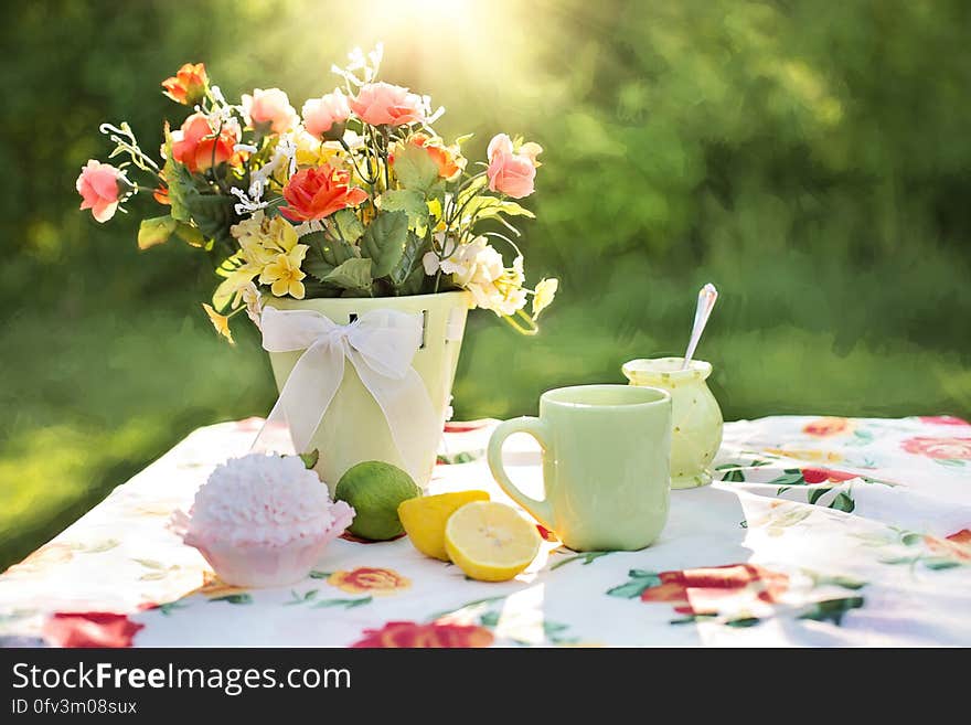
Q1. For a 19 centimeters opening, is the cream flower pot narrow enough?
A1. Yes.

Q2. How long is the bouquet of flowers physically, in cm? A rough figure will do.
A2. 30 centimeters.

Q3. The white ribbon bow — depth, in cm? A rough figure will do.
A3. 98 centimeters.

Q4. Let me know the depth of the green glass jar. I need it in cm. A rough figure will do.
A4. 103 centimeters.

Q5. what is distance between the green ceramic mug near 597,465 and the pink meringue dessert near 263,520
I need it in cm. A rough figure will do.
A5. 18 centimeters.

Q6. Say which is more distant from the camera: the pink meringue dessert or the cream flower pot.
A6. The cream flower pot.

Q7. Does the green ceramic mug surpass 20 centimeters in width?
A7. No.

